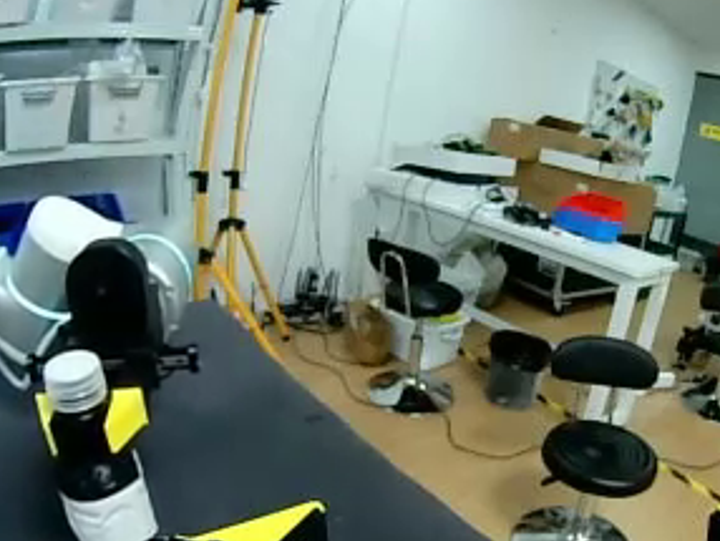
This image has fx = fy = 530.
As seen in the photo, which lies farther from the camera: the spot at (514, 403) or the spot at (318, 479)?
spot at (514, 403)

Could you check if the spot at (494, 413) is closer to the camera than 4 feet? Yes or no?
no

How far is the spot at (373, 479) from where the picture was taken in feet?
1.6

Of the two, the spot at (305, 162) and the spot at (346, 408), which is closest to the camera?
spot at (346, 408)

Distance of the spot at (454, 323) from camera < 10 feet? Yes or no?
yes

